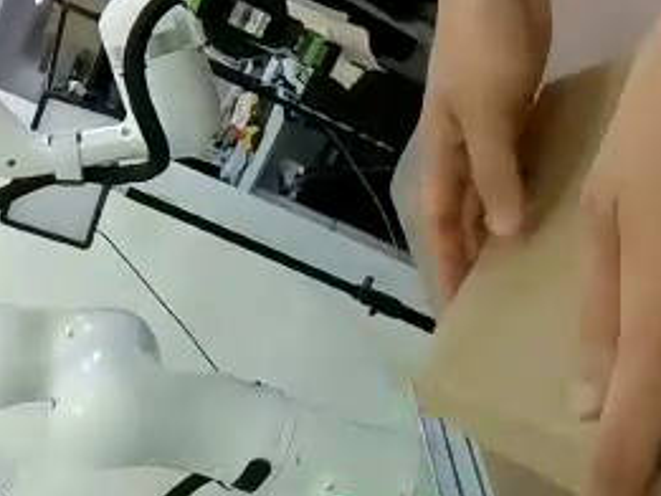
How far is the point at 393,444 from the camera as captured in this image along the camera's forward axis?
94.3 cm

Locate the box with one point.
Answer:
(522, 350)

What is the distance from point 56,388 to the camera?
33.84 inches

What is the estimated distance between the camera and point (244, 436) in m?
0.88

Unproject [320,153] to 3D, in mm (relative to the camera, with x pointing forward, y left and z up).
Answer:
(3445, 36, 359)

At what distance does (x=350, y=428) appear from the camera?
93.5 cm

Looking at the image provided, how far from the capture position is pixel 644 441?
0.26 meters

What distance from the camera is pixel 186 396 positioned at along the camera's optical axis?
0.86m

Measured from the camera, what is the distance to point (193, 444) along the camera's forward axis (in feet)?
2.81

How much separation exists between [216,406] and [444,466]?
239 millimetres

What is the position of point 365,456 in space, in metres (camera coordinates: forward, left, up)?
(0.921, -0.038, -0.213)

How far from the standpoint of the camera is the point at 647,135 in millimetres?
243
